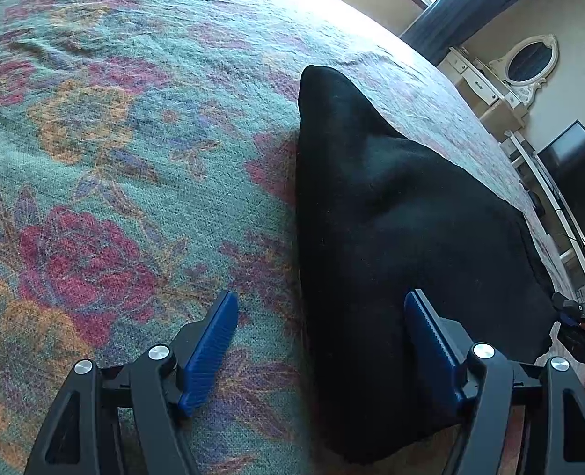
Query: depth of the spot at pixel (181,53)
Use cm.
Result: About 15.8 cm.
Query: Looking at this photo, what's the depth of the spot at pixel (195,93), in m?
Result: 0.142 m or so.
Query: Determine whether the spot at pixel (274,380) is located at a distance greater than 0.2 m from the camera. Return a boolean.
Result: false
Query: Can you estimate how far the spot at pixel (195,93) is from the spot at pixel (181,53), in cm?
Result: roughly 5.3 cm
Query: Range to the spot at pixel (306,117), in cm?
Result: Approximately 15.8 cm.
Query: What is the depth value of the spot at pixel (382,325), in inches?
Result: That's 3.7 in.
